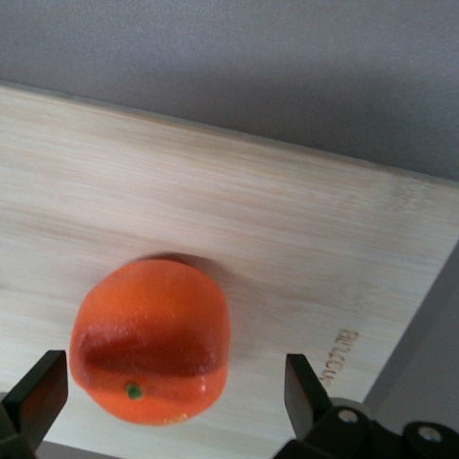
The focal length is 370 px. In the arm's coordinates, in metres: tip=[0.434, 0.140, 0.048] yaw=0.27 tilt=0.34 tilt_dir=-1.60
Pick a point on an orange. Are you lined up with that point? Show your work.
Orange: pixel (151, 340)
Going straight down, the gripper lands at: (176, 373)
Offset right in the image ≈ -0.007 m
Offset up in the image ≈ 0.027 m
Image right, in the arm's axes = (cos(yaw), sin(yaw)) = (cos(0.27), sin(0.27)) = (0.964, 0.267)
Image up, in the arm's axes = (-sin(yaw), cos(yaw)) = (-0.267, 0.964)
Move = offset right × image right + offset up × image up = -0.007 × (0.964, 0.267) + 0.027 × (-0.267, 0.964) = (-0.014, 0.024) m
New position = tip + move = (0.434, 0.140) + (-0.014, 0.024) = (0.420, 0.164) m
Length of the move = √((-0.014)² + 0.024²) = 0.028 m
Lined up (within 0.02 m)? 0.028 ≥ 0.02, so no
